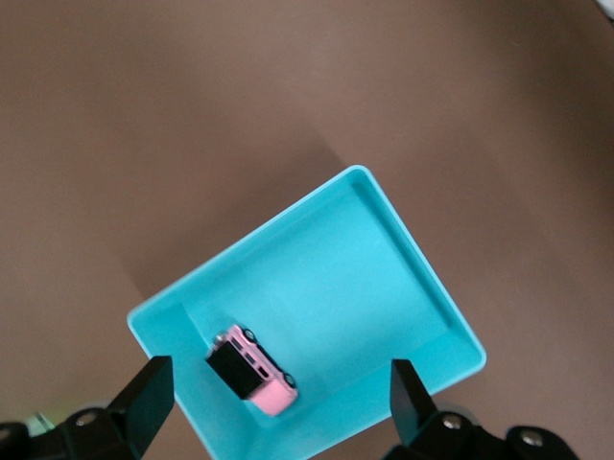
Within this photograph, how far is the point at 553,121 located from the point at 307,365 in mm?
423

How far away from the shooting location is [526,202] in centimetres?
43.9

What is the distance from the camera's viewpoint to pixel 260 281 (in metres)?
0.49

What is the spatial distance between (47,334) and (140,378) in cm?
54.1

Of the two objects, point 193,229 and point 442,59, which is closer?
point 442,59

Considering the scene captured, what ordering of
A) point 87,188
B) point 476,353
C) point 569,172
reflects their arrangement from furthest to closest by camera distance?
1. point 87,188
2. point 569,172
3. point 476,353

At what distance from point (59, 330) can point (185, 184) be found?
0.29 metres

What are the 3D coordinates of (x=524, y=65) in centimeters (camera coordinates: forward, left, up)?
(42.8, -25.0, 19.3)

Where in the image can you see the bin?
(422, 278)

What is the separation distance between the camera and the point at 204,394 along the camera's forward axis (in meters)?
0.45

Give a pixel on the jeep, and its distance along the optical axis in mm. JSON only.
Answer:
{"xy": [251, 369], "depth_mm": 455}

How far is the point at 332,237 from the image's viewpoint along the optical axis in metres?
0.47

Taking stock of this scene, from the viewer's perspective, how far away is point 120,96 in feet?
1.64

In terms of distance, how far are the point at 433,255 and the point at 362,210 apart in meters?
0.10

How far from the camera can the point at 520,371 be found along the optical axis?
1.491ft

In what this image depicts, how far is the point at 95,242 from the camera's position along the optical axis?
52.3 centimetres

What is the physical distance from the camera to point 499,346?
45.6 cm

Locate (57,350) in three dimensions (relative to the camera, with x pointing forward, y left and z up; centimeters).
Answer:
(54.5, 37.4, -17.6)

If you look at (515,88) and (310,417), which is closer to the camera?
(515,88)
